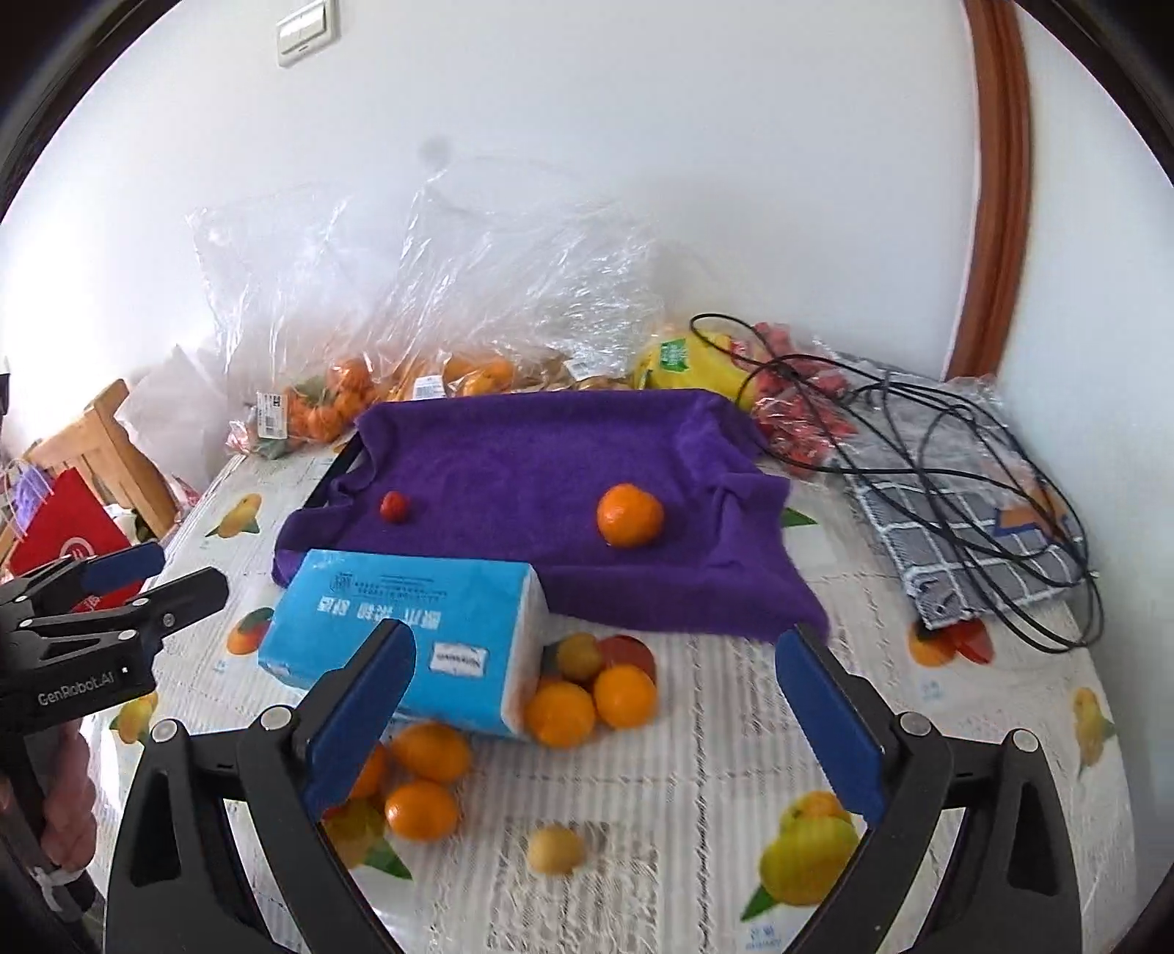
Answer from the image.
Prompt: In the displayed image, does the small yellow fruit near (x=556, y=849) lie down or up relative to the orange near (x=629, y=518)?
Response: down

Prompt: what move in the camera's directions, left/right, up/down and forward/back, gets the purple towel near (x=507, y=475) to where the small yellow fruit near (x=556, y=849) is?
Response: right by 5.6 cm, down by 17.5 cm, back by 21.9 cm

Prompt: Looking at the purple towel near (x=507, y=475), would the blue tissue pack have to come closer to the camera or go farther from it to end up there?
Response: farther

Prompt: Image question: is the blue tissue pack up or down from the small yellow fruit near (x=556, y=849)?
Response: up

